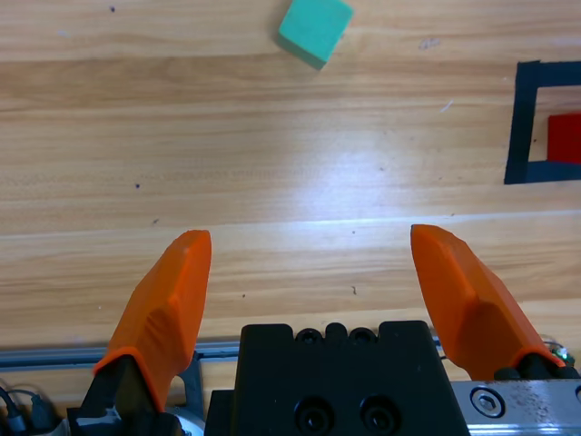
farther from camera: the surface at (321, 389) than the surface at (20, 288)?
No

Please compute the straight-line distance between the surface at (449, 190) and the surface at (217, 324). Measure in centimeters.
24.9

What is the direct line distance between the surface at (512, 252) and the surface at (480, 87)? Measure in centimeters.
15.7

